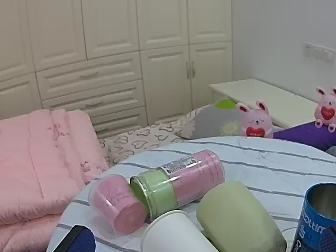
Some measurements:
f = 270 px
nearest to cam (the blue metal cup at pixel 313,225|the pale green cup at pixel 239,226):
The blue metal cup.
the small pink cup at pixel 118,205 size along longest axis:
3 inches.
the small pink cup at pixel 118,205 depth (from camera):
13 inches.
